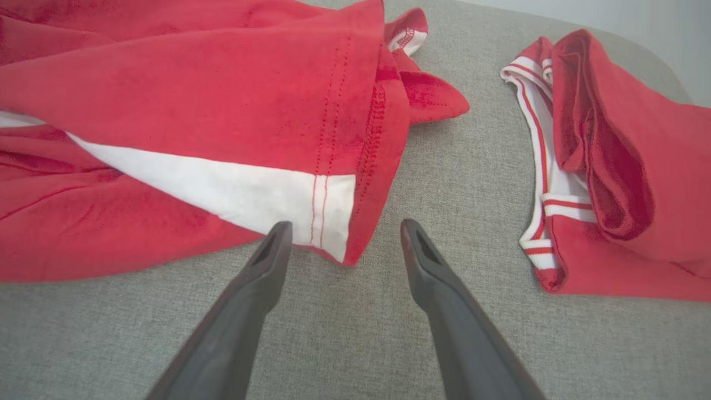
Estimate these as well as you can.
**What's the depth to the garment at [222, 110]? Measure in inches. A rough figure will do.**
Its depth is about 5 in.

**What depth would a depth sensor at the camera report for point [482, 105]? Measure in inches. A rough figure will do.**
Somewhere near 8 in.

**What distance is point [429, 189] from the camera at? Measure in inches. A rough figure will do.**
Estimated at 6 in.

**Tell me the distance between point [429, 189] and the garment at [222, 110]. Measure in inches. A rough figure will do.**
They're about 5 in apart.

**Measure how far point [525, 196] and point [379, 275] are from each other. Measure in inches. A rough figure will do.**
Best guess: 4 in.

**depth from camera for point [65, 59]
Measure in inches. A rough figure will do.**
Point [65, 59] sits about 5 in away.

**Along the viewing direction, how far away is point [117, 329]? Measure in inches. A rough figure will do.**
Point [117, 329] sits about 5 in away.

